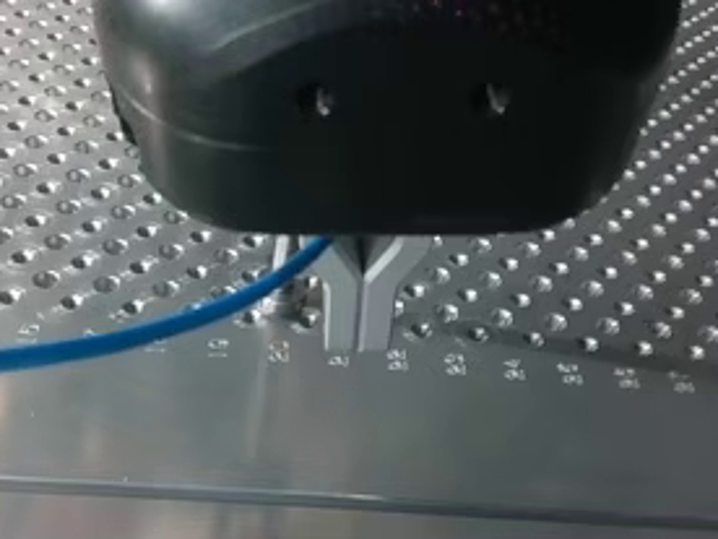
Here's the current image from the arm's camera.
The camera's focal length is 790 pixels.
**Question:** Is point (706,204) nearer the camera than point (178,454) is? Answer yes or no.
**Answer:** No.

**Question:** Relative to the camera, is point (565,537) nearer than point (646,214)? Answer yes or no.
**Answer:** Yes.

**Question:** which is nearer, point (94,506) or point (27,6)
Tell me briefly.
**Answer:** Of point (94,506) and point (27,6), nearest the camera position is point (94,506).

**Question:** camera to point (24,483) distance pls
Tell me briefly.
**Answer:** The distance from the camera to point (24,483) is 20.5 centimetres.

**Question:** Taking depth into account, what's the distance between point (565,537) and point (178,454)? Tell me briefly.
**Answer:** Between point (565,537) and point (178,454), the distance is 11.2 centimetres.

